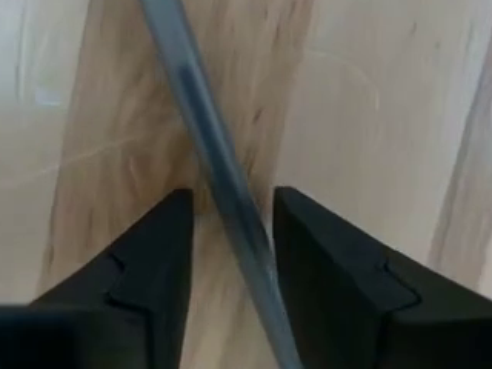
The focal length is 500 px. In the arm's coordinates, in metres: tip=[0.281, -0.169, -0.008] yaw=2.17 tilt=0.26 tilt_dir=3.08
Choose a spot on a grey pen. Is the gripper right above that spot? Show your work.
Grey pen: pixel (186, 89)
Going straight down, the gripper lands at: (235, 213)
Offset right in the picture ~ -0.012 m
Offset up in the picture ~ 0.027 m
Picture right, in the arm's axes = (cos(yaw), sin(yaw)) = (cos(2.17), sin(2.17)) = (-0.564, 0.826)
Picture up, in the arm's axes = (-sin(yaw), cos(yaw)) = (-0.826, -0.564)
Move = offset right * picture right + offset up * picture up = -0.012 * (-0.564, 0.826) + 0.027 * (-0.826, -0.564) = (-0.016, -0.025) m
New position = tip + move = (0.281, -0.169) + (-0.016, -0.025) = (0.265, -0.194) m
Length of the move = sqrt((-0.016)**2 + (-0.025)**2) = 0.030 m
Lined up (within 0.02 m)? 0.030 >= 0.02, so no
